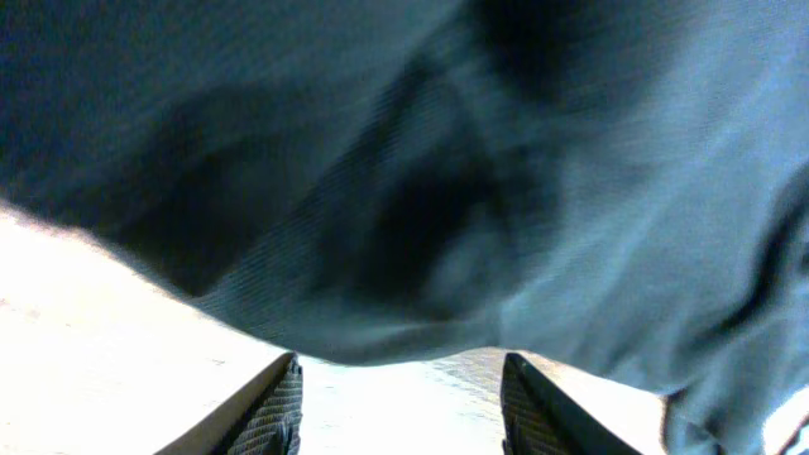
As the gripper's camera sees it, which way, up or down, to aim at the dark cloth near (417, 190)?
up
How far forward must the end effector still travel before its fingertips draw level with the dark cloth near (417, 190) in cm?
~4.1 centimetres
lateral offset of the dark cloth near (417, 190) from the gripper fingers in cm?
right: 0.4 centimetres
